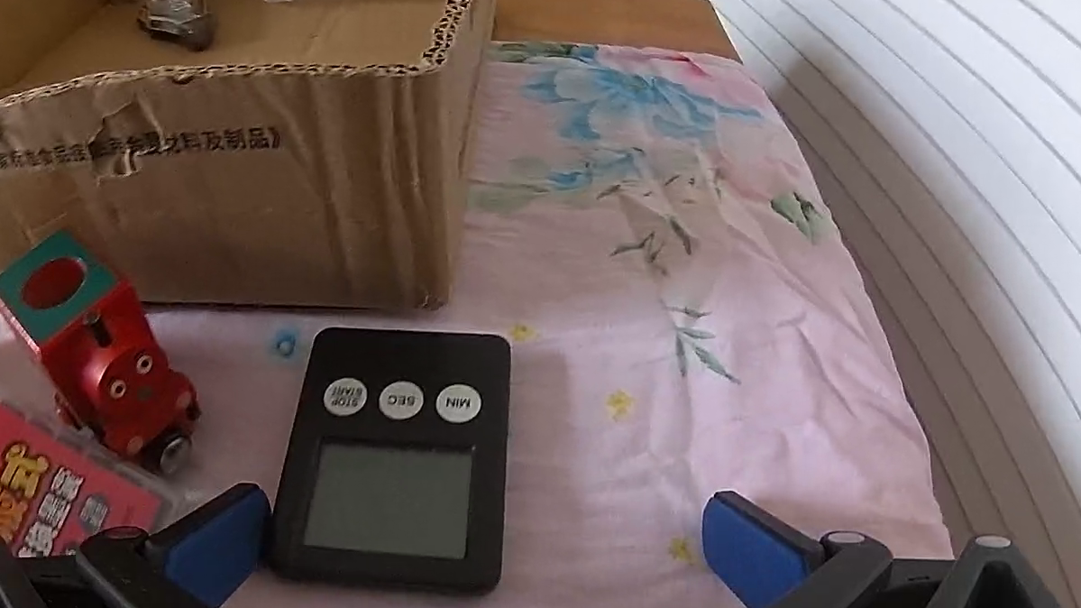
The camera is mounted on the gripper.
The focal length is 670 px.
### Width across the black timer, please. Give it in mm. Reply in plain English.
52 mm wide.

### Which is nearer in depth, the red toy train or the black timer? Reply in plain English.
That would be the red toy train.

